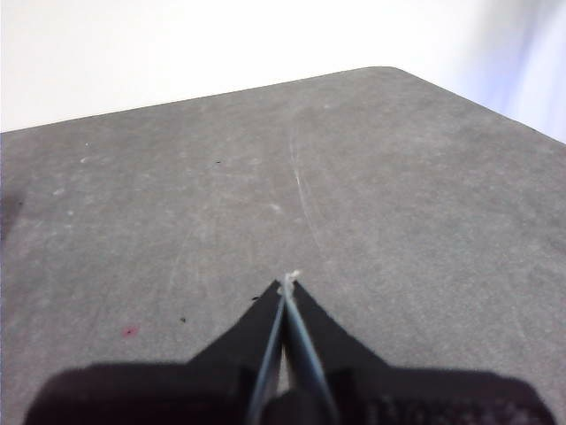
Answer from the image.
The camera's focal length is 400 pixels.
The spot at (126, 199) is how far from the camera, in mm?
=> 432 millimeters
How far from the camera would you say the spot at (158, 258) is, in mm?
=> 343 millimeters
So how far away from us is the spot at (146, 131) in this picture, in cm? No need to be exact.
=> 60 centimeters
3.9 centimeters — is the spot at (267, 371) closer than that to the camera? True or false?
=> false
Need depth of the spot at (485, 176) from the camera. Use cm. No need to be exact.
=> 41 centimeters
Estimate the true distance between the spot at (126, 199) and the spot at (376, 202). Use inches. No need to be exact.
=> 10 inches
